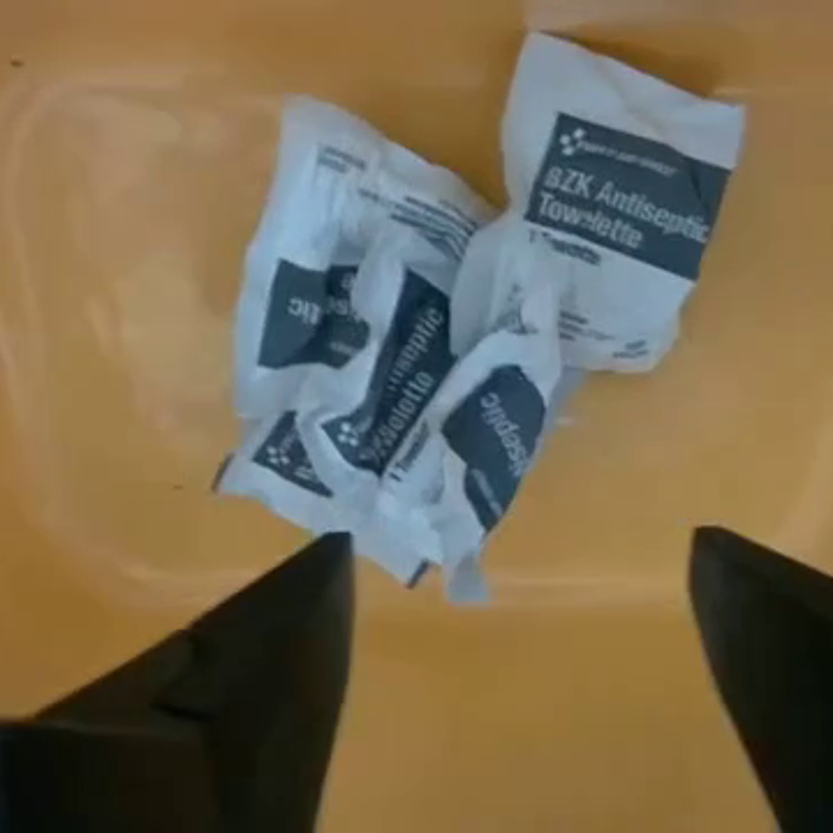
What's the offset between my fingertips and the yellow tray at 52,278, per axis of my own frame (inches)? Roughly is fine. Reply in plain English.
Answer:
3 inches left, 1 inch up and 2 inches forward in the hand's frame.
